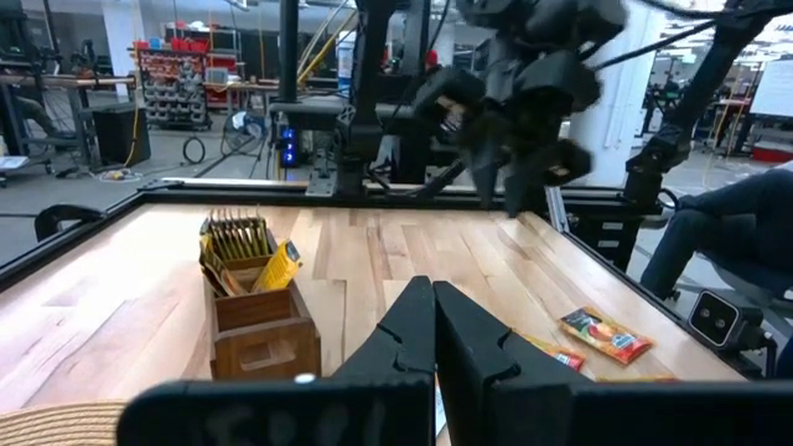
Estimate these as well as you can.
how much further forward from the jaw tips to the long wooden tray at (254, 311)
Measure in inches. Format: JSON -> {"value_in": 8.9}
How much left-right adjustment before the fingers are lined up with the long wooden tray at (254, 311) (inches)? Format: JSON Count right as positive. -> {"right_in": -5.8}
